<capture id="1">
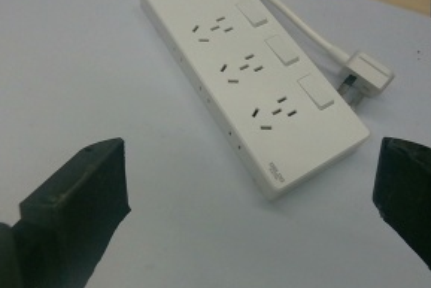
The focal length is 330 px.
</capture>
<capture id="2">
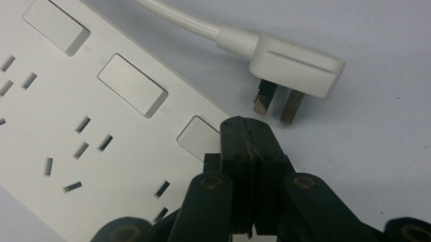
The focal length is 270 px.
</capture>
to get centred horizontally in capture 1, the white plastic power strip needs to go left.
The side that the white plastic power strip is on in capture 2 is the left.
